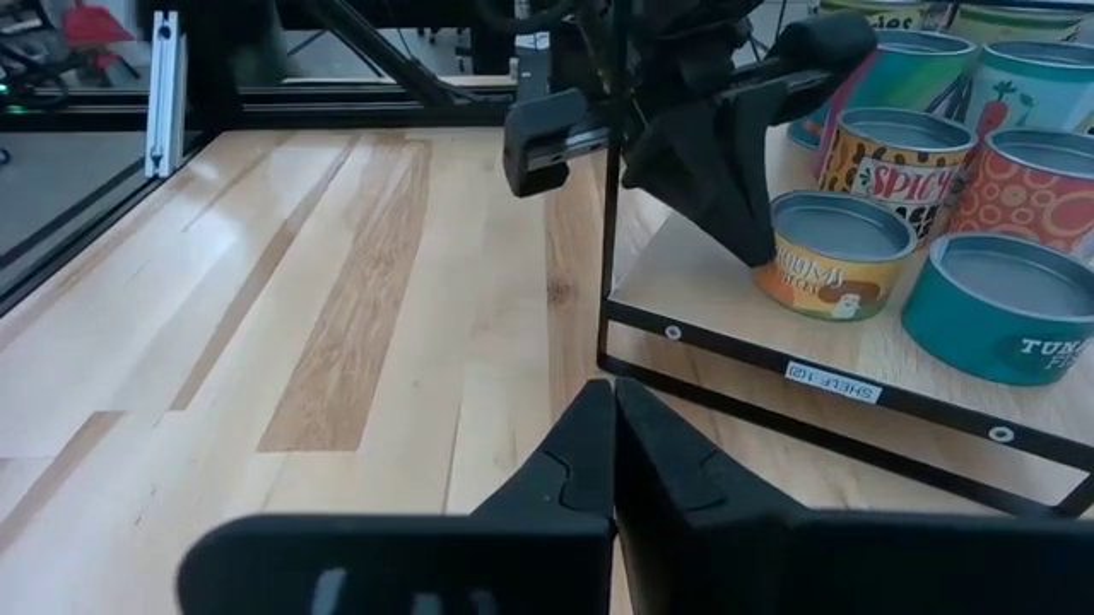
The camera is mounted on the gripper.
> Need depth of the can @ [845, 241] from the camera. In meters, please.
0.256 meters
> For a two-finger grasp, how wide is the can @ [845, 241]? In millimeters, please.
53 millimeters
